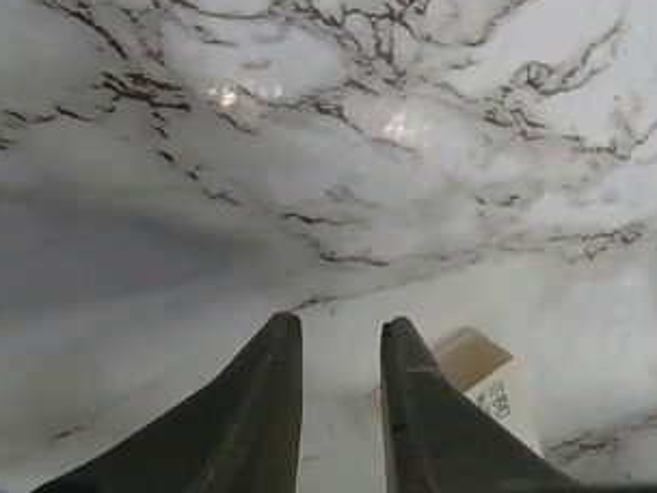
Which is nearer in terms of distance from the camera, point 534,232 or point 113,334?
point 113,334

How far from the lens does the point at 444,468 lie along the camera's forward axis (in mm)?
81

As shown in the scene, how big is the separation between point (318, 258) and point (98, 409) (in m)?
0.05

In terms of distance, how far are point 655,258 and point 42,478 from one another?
6.24 inches

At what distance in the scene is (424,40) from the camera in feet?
0.51

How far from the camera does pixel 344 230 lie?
0.557 ft

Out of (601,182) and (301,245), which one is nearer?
(301,245)

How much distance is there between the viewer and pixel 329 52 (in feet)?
0.48

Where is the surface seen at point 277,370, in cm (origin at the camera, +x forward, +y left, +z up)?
(11.6, 0.7, -1.7)

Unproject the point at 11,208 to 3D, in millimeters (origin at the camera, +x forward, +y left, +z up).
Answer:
(138, 50, 6)

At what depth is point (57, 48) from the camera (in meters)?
0.13

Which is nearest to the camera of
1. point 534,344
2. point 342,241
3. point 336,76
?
point 336,76

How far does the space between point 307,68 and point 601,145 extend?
79 mm

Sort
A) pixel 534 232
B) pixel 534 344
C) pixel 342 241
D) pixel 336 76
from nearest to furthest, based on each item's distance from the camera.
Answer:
pixel 336 76, pixel 342 241, pixel 534 232, pixel 534 344

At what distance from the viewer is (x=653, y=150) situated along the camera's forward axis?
0.652 feet

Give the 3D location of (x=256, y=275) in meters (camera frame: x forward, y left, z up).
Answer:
(0.166, 0.014, -0.006)

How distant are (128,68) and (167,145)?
0.051 feet

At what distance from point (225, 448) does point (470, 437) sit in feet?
0.08

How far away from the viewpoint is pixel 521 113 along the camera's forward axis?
0.574 ft

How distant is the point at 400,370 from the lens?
0.11 meters

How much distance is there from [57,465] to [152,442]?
0.09 meters

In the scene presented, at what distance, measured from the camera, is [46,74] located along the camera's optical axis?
129mm

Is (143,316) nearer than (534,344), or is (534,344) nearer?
(143,316)
